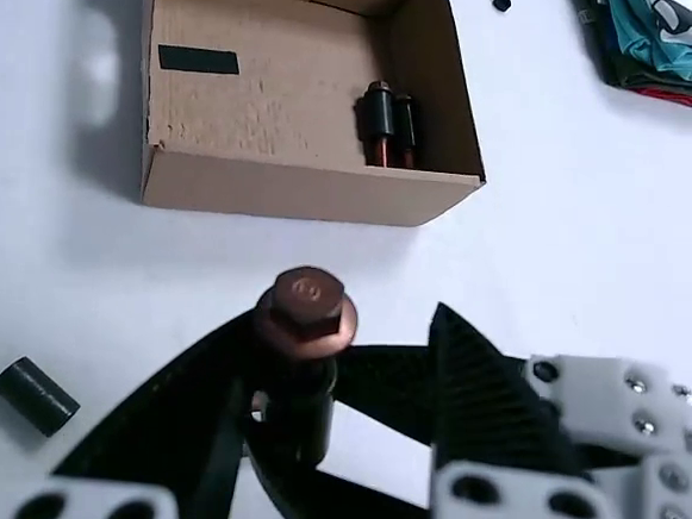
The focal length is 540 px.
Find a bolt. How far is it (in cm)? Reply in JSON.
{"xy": [307, 304], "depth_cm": 11.0}
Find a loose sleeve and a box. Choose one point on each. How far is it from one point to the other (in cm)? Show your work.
Loose sleeve: at (35, 395), depth ~ 23.1 cm
Box: at (276, 91), depth ~ 36.6 cm
Gap in the image plane ~ 19.4 cm
Depth gap = 36.6 - 23.1 = 13.5 cm
Distance = sqrt(gap in the image plane**2 + depth gap**2) = sqrt(19.4**2 + 13.5**2) = 23.6 cm
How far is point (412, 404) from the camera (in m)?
0.138
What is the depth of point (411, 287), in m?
0.343
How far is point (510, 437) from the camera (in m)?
0.089
